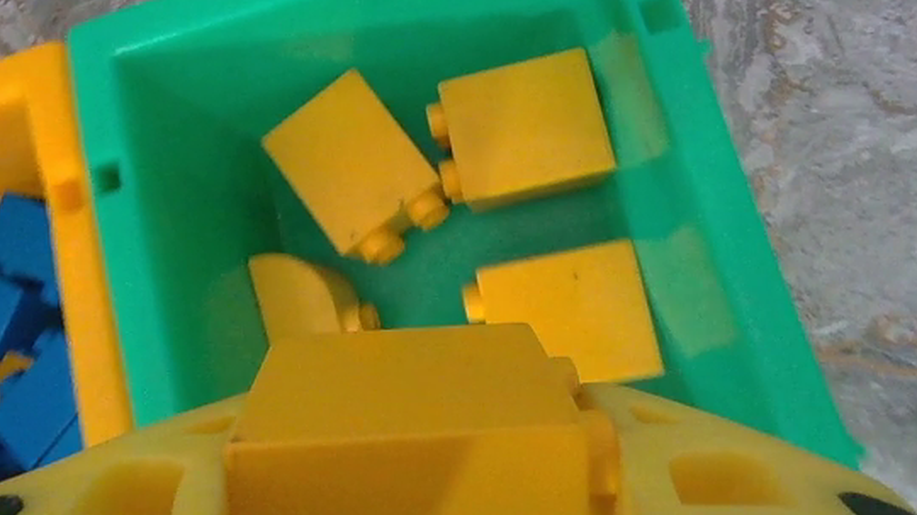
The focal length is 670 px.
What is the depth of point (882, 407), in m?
0.175
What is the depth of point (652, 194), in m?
0.141
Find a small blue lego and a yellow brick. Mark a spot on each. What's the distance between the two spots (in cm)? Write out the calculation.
Small blue lego: pixel (16, 247), depth ~ 18.3 cm
Yellow brick: pixel (522, 128), depth ~ 16.6 cm
Offset in the image plane ~ 14.2 cm
Depth offset = 18.3 - 16.6 = 1.7 cm
Total distance = sqrt(offset in the image plane**2 + depth offset**2) = sqrt(14.2**2 + 1.7**2) = 14.3 cm
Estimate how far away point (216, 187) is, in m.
0.165
